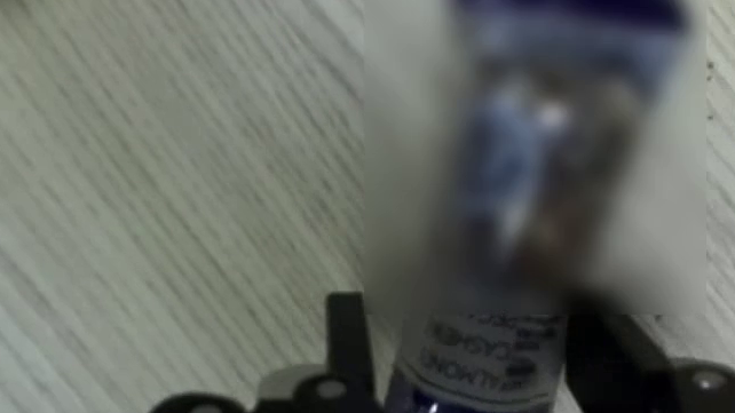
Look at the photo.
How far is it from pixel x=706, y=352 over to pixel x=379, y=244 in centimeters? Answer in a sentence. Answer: The distance of pixel x=706, y=352 from pixel x=379, y=244 is about 7.4 cm.
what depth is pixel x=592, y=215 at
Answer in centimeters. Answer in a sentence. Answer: Looking through the camera, pixel x=592, y=215 is about 15.8 cm away.
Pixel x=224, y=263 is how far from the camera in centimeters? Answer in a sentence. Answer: Pixel x=224, y=263 has a depth from the camera of 18.1 cm.
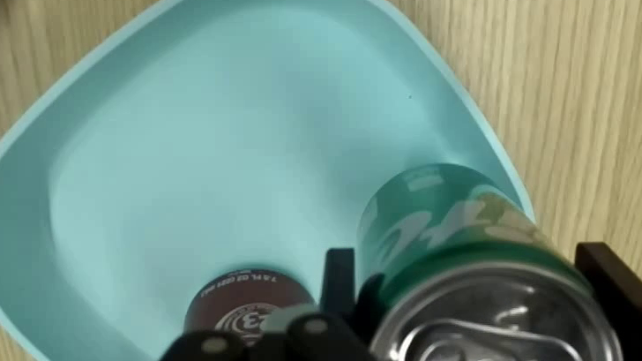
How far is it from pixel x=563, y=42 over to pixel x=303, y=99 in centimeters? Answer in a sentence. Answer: The distance of pixel x=563, y=42 from pixel x=303, y=99 is about 10.4 cm.
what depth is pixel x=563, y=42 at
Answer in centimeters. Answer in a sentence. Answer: Looking through the camera, pixel x=563, y=42 is about 25.1 cm away.
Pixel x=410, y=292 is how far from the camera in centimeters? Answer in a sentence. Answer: Pixel x=410, y=292 has a depth from the camera of 13.1 cm.
